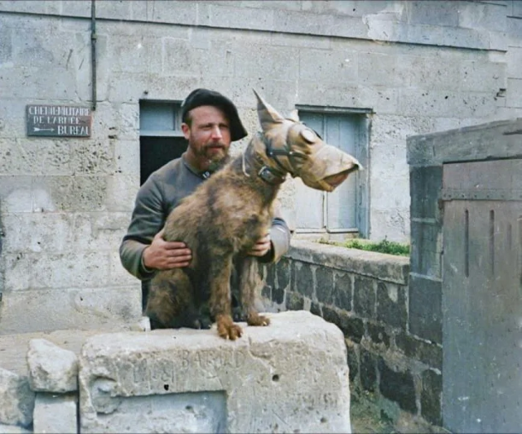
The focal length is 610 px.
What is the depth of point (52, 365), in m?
2.60
